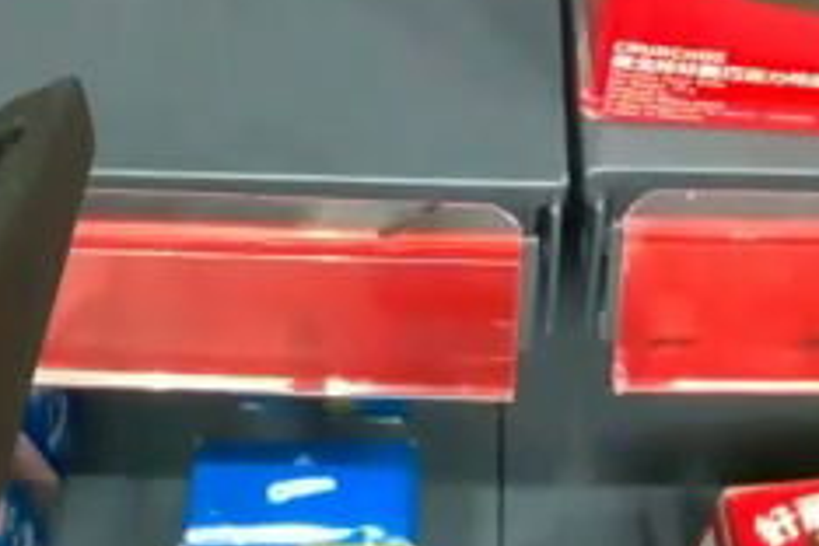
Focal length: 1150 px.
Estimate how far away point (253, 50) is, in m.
0.251
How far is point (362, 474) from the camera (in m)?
0.481
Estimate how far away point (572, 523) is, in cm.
59.4
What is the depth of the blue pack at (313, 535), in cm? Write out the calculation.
Actual size ~ 9.6 cm
Edges: (183, 535), (414, 535)
Size in pixels = 414 - 183 = 231 px
Distance from the camera = focal length * actual size / size in pixels = 1150 * 9.6 / 231 = 47.8 cm
